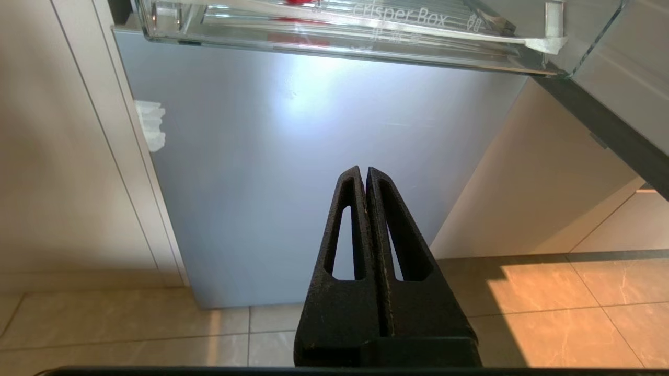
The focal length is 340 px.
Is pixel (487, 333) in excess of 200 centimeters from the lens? no
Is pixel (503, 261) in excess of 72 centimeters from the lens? yes
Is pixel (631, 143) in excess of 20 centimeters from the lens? yes
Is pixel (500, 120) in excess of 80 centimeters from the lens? no
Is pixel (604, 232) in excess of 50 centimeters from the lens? yes
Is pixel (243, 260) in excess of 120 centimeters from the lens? no
